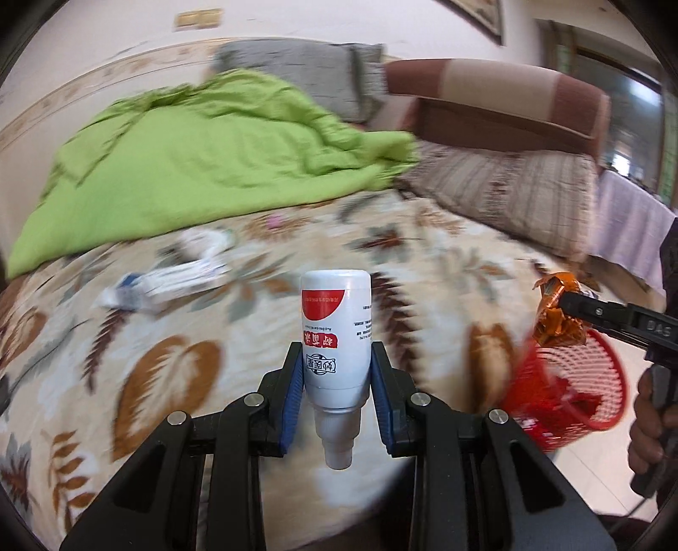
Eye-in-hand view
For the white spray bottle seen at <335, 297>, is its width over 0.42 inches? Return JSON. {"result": true}
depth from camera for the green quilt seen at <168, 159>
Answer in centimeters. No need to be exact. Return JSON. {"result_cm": 50}
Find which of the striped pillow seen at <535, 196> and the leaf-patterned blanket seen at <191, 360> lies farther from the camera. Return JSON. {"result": "striped pillow"}
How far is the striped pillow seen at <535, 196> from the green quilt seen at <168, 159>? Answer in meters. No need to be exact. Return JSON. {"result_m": 0.91}
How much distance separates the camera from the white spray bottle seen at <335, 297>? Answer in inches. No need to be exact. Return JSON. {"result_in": 4}
